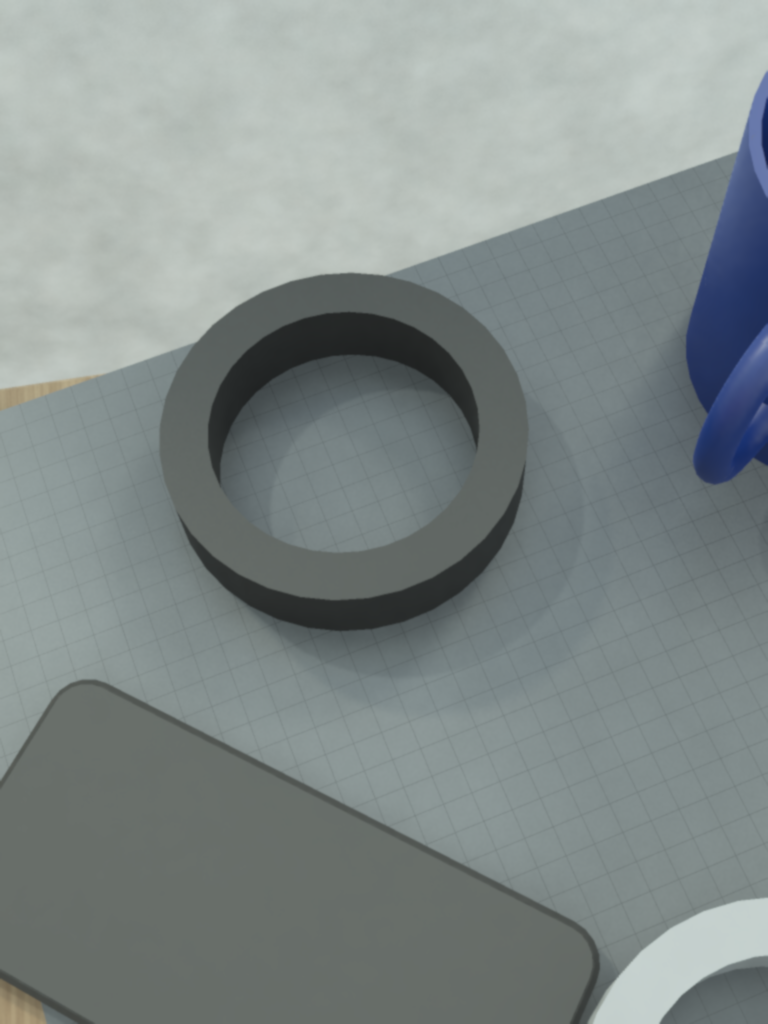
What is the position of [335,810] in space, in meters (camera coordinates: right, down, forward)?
(-0.013, 0.077, 0.362)

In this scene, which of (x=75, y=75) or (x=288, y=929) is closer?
(x=288, y=929)

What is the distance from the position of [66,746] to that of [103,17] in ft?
1.506

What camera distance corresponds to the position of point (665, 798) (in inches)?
14.48

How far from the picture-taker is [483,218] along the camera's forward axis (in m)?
0.903

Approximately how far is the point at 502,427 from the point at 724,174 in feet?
0.428

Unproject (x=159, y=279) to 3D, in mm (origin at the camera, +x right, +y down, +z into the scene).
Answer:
(-146, -151, 911)

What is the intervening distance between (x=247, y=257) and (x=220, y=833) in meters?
0.598

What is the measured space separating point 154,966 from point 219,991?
18mm

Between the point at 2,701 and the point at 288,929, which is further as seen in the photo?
the point at 2,701

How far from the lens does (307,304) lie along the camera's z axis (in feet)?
1.339

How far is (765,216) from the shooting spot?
1.093ft

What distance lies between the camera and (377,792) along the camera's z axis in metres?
0.371

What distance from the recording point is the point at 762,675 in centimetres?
38.1

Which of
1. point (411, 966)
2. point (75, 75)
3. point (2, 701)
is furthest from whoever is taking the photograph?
point (75, 75)

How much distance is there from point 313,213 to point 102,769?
56.5 cm

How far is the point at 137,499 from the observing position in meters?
0.411

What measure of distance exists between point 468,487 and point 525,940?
0.118 meters

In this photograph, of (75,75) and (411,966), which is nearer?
(411,966)

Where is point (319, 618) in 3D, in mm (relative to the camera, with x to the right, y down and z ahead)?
(-18, 29, 383)

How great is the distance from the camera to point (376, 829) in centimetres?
35.9

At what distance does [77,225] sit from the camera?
84.9 cm

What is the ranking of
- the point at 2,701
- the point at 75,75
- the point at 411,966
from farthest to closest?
the point at 75,75, the point at 2,701, the point at 411,966
